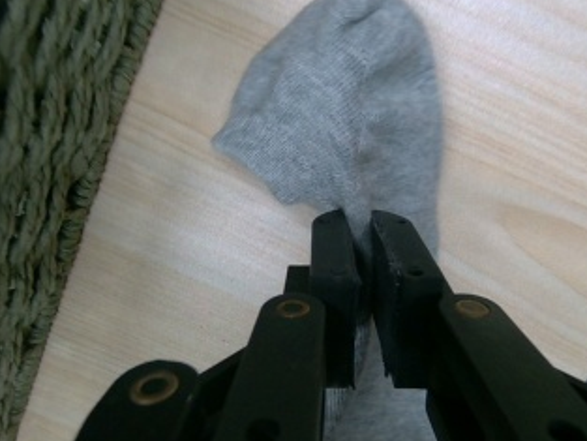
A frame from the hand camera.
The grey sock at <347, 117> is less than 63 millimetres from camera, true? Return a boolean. False
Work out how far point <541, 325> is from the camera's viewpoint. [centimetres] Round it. 13 centimetres.
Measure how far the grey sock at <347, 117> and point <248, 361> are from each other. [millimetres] 59 millimetres.
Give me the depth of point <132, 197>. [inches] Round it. 6 inches.
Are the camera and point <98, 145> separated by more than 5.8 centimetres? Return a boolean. True
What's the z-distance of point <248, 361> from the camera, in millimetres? 60 millimetres.
